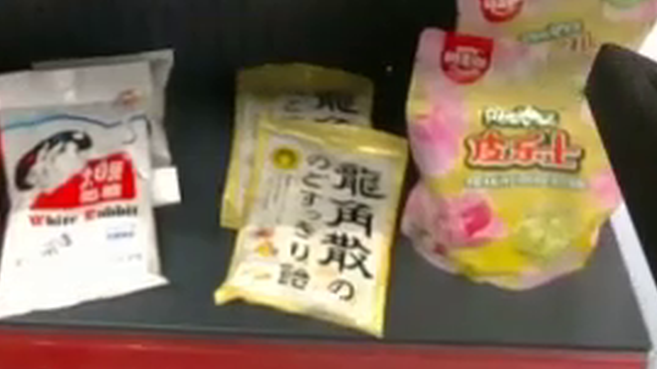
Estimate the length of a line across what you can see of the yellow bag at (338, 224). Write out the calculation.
Real size ≈ 12.0 cm
Edge pixels: (251, 206), (395, 236)
Size in the image = √((395 - 251)² + (236 - 206)²) = 147 px
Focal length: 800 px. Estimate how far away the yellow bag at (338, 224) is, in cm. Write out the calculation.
Distance from the camera = focal length · real size / size in the image = 800 · 12.0 / 147 = 65.3 cm
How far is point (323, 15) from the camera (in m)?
0.765
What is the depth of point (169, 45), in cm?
79.5
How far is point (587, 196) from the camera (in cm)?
58.5
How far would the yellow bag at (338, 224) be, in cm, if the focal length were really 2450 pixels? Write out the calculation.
Distance from the camera = focal length · real size / size in the image = 2450 · 12.0 / 147 = 200.0 cm
